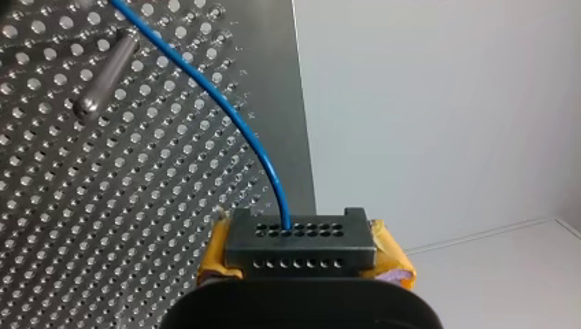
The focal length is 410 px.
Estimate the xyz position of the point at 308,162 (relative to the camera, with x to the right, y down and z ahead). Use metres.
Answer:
(0.017, -0.014, 0.409)

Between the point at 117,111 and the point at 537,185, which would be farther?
the point at 537,185

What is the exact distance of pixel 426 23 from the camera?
1.07 m

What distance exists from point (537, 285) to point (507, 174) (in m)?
0.36

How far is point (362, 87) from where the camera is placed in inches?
43.73

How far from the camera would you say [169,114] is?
0.36 m

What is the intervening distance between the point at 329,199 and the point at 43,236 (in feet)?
3.10

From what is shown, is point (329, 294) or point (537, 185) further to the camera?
point (537, 185)

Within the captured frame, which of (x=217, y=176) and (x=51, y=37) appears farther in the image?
(x=217, y=176)

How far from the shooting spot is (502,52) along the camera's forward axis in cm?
115.3

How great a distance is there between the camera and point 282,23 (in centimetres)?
34.2

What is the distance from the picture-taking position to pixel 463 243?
1.44m

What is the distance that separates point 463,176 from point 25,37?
50.20 inches

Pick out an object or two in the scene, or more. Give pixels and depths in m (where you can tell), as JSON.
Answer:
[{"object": "blue cable", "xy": [230, 110]}, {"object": "perforated table", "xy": [103, 206], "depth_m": 0.388}]

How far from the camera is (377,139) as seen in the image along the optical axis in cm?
120.0

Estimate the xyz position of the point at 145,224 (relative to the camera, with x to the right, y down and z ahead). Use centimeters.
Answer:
(-14.4, 4.7, 40.7)

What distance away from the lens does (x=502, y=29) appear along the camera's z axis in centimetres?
112.2

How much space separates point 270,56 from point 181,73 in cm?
7.6
